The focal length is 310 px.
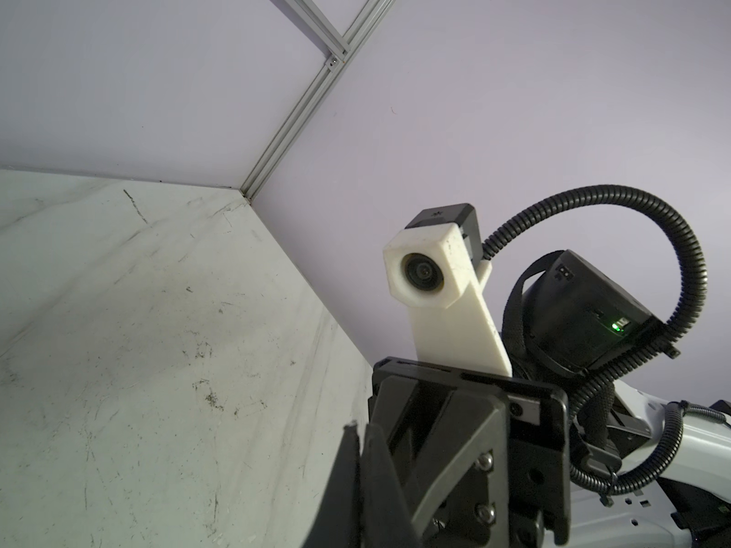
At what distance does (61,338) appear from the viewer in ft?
1.08

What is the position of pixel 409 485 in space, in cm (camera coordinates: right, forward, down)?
(1.6, 11.3, 7.2)

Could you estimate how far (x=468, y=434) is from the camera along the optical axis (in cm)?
12.3

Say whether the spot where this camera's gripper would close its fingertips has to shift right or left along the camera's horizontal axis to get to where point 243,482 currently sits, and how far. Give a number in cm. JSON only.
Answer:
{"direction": "left", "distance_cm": 14.4}

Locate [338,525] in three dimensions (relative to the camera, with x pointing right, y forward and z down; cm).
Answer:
(-0.5, 6.1, 4.6)

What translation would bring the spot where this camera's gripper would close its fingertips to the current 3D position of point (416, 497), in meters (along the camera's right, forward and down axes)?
(0.019, 0.014, 0.023)

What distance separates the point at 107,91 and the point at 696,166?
0.92 m

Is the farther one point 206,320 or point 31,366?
point 206,320

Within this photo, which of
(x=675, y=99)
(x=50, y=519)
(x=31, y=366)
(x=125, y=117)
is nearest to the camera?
(x=50, y=519)

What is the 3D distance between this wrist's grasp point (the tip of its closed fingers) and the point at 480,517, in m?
0.08

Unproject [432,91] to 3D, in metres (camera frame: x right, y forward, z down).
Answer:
(0.139, 0.631, -0.352)

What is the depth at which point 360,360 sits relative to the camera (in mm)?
697

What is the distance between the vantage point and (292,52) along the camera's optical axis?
0.59 meters

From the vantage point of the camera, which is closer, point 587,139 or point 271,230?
point 587,139

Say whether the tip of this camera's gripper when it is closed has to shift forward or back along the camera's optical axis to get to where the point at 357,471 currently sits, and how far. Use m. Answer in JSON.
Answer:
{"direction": "back", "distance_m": 0.019}

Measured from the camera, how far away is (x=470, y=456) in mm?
121

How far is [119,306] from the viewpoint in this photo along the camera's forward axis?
0.39m

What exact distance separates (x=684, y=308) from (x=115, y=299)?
529mm

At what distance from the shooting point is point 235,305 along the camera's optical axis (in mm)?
531

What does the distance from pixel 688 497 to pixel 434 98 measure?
0.65 meters

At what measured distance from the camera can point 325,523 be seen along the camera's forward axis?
6.2 cm

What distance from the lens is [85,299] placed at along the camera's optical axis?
0.37 metres

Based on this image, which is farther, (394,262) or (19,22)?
(19,22)

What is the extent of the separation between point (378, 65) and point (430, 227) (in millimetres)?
654

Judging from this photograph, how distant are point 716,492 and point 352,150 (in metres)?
0.70

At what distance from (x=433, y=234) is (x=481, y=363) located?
6.9cm

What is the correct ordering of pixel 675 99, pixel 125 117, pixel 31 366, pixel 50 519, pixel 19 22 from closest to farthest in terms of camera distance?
pixel 50 519
pixel 31 366
pixel 19 22
pixel 125 117
pixel 675 99
